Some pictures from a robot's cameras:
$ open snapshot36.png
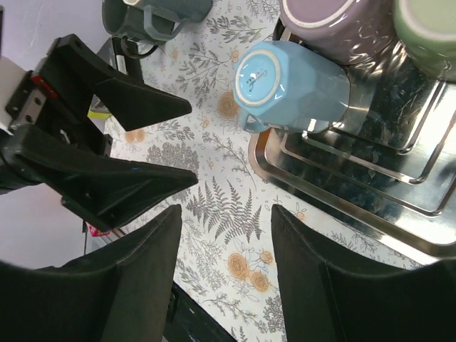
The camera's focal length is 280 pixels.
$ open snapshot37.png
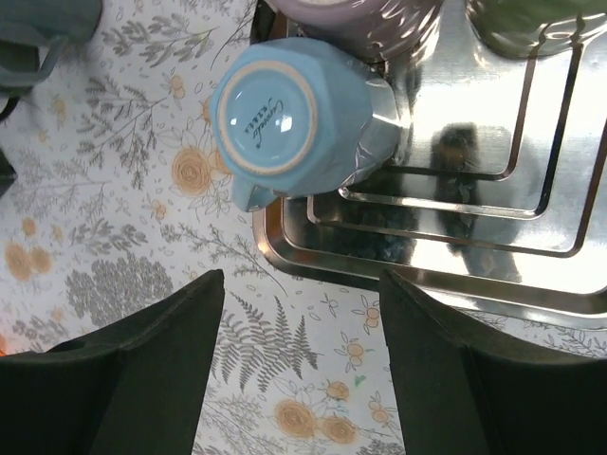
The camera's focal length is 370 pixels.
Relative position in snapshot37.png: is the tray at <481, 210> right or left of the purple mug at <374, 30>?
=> right
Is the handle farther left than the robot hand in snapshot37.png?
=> yep
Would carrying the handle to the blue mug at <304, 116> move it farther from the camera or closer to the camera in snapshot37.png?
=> closer
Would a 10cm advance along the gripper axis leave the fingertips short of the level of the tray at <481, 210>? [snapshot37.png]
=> nope
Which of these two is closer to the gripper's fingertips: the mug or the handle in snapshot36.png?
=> the mug
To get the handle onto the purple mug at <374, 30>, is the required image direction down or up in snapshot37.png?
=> up
